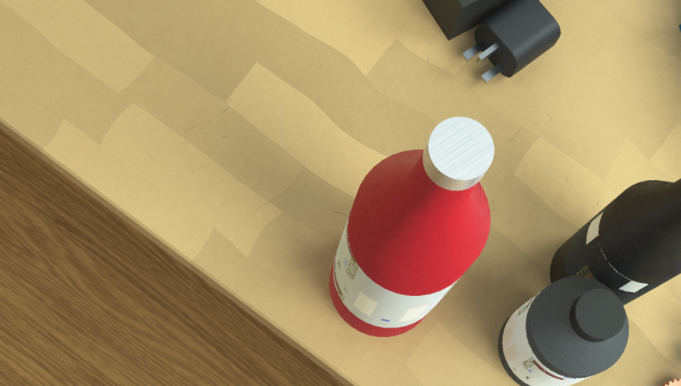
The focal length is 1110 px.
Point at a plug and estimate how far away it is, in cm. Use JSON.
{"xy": [514, 37], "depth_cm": 80.6}
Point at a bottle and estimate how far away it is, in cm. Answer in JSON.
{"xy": [564, 334], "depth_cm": 67.0}
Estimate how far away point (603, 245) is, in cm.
68.1
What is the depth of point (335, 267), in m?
0.727
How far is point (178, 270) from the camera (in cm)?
147.7
